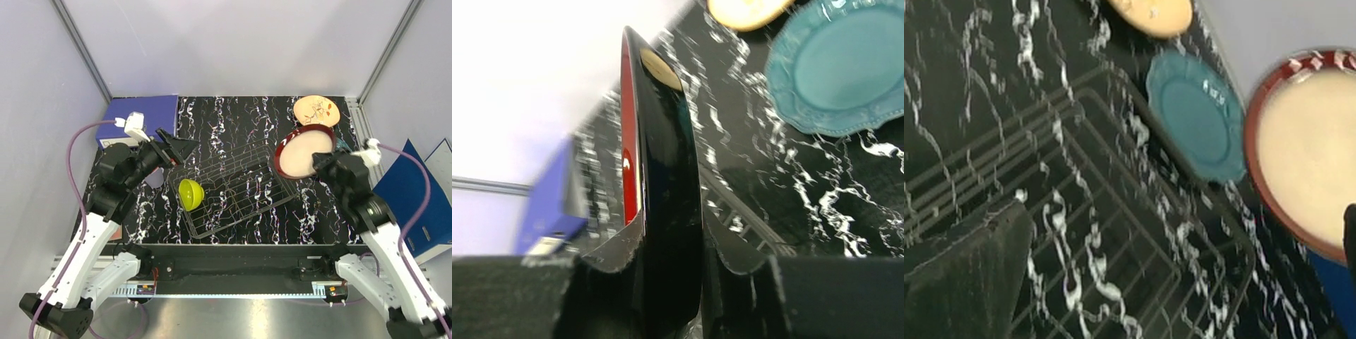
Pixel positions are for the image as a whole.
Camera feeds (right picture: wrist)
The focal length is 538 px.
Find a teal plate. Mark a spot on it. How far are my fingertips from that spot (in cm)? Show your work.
Where the fingertips would meet: pixel (1189, 213), depth ≈ 14.9 cm
Teal plate: pixel (1196, 115), depth ≈ 77.0 cm
Ahead = object depth - fingertip depth = 77.0 - 14.9 = 62.1 cm
Right of the fingertips ≈ 0.2 cm
Down from the fingertips ≈ -5.9 cm
Straight-line distance = √(ahead² + right² + down²) = √(62.1² + 0.2² + (-5.9)²) = 62.4 cm
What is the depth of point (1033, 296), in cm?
48.0
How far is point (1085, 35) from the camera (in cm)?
68.9
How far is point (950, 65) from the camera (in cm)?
52.2
